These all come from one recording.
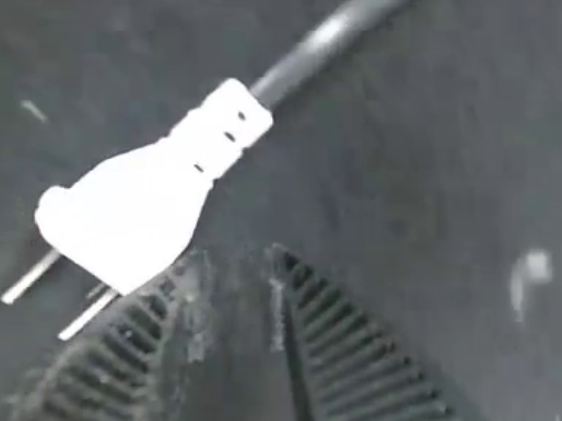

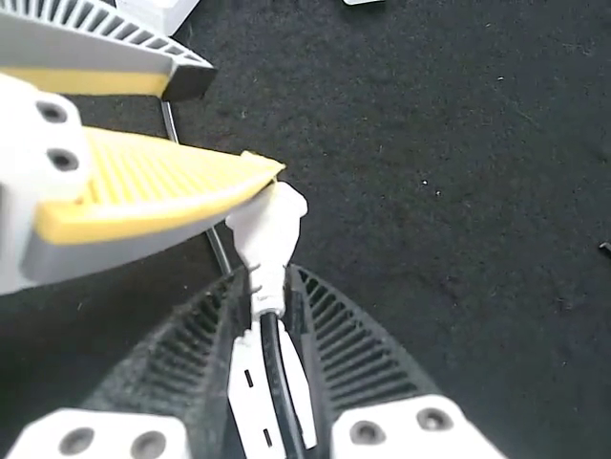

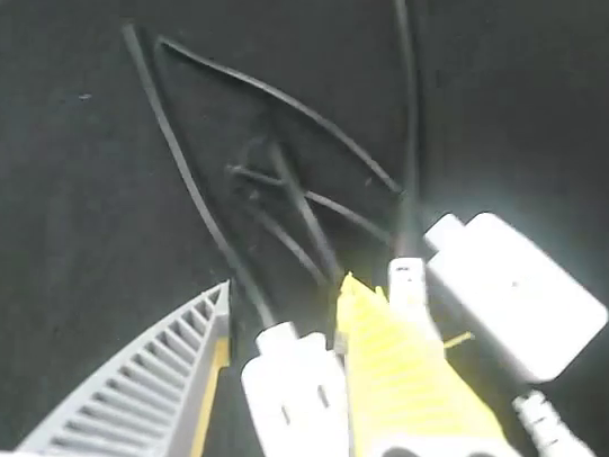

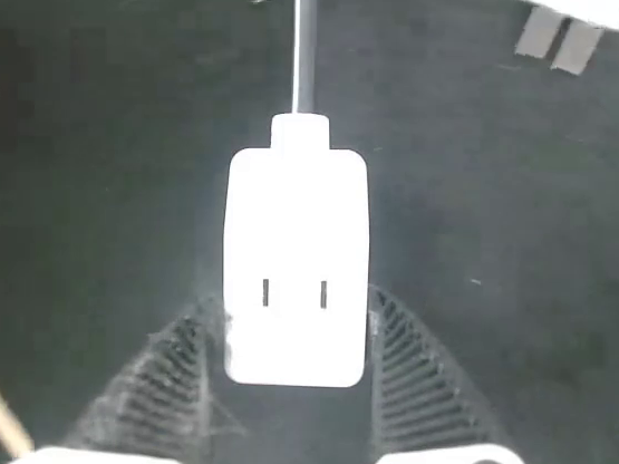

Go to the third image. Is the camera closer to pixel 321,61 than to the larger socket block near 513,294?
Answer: no
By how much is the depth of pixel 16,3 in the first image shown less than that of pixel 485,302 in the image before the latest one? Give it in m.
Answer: 0.06 meters
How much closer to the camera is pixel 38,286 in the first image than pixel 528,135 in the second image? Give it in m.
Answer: 0.13 meters
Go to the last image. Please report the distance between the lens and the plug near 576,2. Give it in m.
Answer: 0.15 meters
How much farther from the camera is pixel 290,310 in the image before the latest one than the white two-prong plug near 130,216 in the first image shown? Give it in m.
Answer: 0.06 meters
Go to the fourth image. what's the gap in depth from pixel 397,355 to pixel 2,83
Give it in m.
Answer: 0.05 meters
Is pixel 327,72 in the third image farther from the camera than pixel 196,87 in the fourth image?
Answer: yes
